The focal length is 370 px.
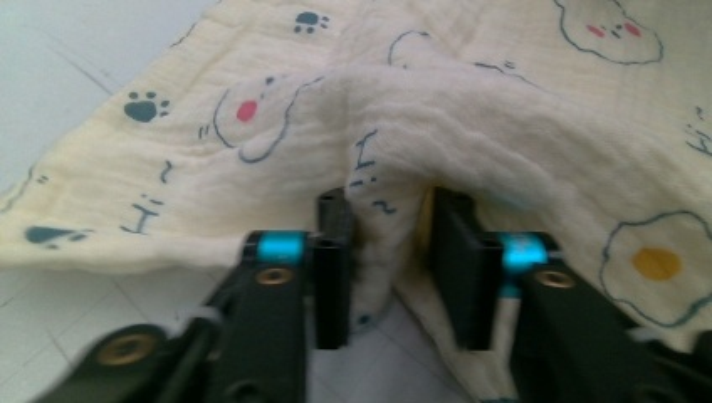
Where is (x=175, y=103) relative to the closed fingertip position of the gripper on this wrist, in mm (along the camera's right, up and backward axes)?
(-77, 44, -22)

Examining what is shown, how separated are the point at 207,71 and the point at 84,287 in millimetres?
92

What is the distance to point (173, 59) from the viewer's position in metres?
0.153

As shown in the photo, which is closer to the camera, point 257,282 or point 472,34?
point 257,282

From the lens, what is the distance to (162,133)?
125 millimetres

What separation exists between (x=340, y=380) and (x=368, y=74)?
80mm

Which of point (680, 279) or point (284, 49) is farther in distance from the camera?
point (284, 49)

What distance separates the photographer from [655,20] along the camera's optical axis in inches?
6.66

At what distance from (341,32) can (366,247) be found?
0.380 feet

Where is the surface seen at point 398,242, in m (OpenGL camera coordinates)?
(0.010, -0.010, -0.089)

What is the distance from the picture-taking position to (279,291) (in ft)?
0.215

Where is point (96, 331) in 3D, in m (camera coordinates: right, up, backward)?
(-0.073, -0.037, -0.102)

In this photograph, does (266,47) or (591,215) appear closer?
(591,215)

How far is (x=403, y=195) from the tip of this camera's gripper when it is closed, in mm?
26

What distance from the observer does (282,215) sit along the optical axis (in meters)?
0.102

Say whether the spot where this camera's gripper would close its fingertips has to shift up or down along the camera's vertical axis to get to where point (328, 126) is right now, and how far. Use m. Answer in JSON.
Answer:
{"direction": "up", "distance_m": 0.028}

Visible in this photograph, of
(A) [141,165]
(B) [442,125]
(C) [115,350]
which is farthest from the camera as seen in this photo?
(A) [141,165]

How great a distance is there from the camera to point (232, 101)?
5.04 inches

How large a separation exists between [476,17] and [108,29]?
0.578 ft

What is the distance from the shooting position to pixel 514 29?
167mm

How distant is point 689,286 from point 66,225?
0.535ft

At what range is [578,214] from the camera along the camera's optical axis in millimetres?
95

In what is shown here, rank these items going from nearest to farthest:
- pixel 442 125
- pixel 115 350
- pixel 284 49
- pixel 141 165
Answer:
pixel 115 350 → pixel 442 125 → pixel 141 165 → pixel 284 49

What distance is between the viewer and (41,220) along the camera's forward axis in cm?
9.9

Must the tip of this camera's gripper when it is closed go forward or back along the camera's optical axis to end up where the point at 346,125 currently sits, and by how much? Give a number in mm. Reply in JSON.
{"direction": "back", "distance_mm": 18}

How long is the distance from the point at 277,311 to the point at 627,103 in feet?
0.481

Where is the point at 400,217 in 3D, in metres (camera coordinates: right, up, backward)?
(0.011, -0.004, -0.089)
